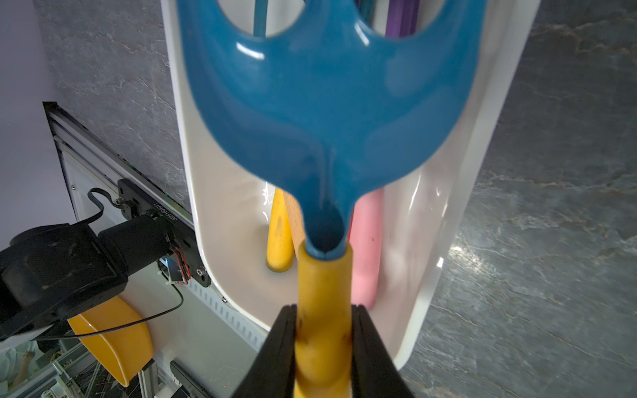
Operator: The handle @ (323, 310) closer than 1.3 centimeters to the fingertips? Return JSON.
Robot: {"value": false}
